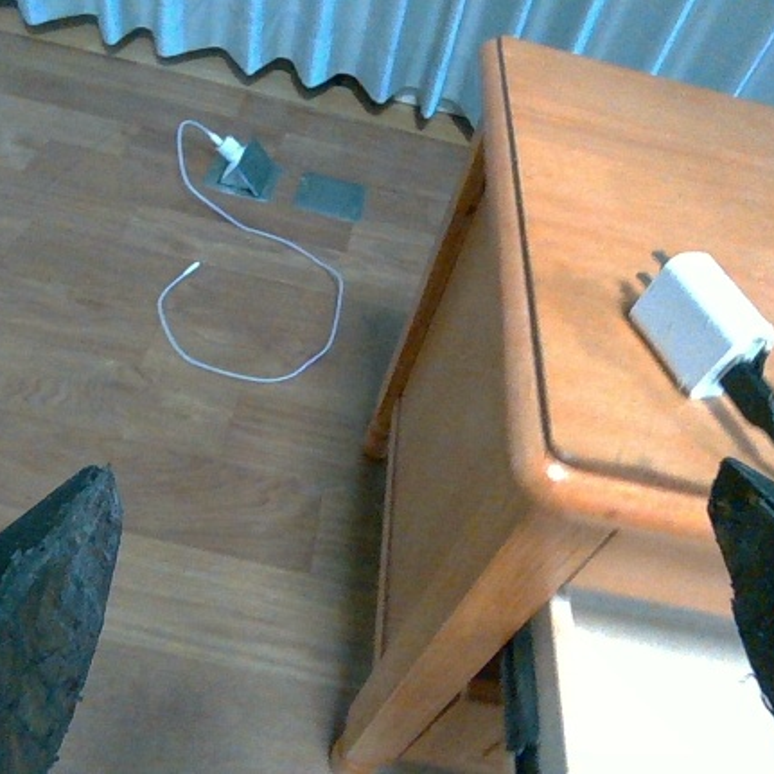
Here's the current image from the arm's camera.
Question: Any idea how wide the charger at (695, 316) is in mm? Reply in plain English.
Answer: Around 40 mm across.

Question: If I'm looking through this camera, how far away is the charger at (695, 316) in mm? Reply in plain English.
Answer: That's 277 mm.

